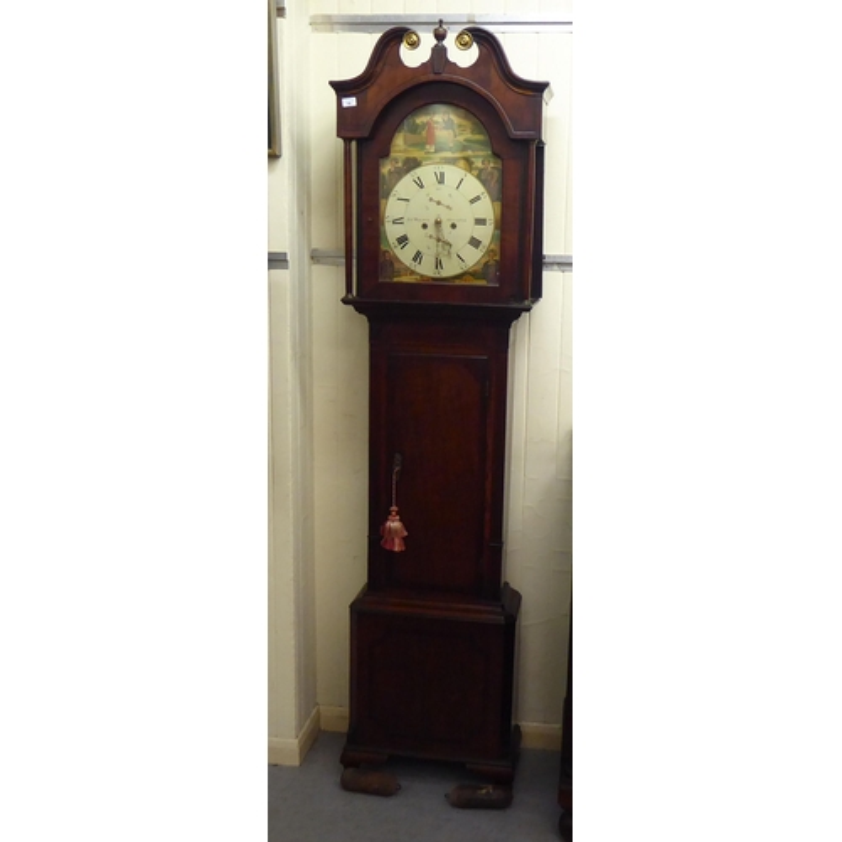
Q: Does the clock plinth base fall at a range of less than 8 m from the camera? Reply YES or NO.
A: YES.
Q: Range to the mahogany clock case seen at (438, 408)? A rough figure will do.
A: 3.8 m.
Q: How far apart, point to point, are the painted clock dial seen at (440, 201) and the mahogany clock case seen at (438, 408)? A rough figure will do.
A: 0.6 m.
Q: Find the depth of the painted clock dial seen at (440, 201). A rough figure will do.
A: 3.7 m.
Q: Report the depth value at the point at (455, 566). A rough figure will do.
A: 3.9 m.
